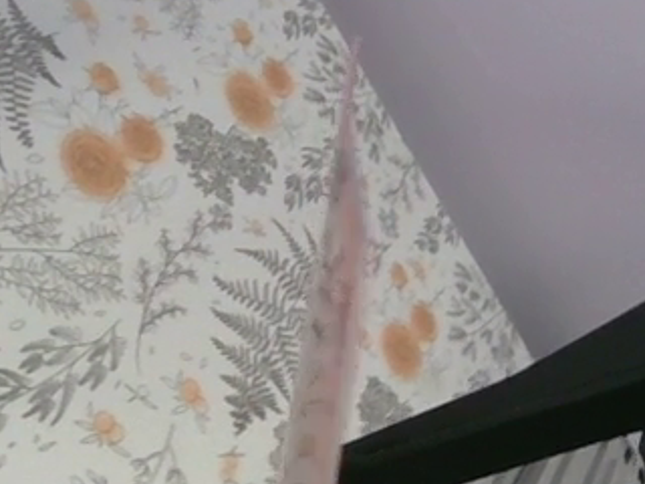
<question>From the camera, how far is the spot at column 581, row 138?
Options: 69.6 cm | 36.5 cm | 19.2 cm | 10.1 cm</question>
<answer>69.6 cm</answer>
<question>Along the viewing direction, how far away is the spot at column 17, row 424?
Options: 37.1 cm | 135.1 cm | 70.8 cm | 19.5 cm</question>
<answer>37.1 cm</answer>
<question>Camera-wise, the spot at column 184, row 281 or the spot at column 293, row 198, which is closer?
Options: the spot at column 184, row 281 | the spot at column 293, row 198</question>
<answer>the spot at column 184, row 281</answer>
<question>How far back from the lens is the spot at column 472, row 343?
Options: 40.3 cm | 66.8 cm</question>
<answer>66.8 cm</answer>
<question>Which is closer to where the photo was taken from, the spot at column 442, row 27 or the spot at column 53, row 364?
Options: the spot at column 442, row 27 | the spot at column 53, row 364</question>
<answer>the spot at column 53, row 364</answer>
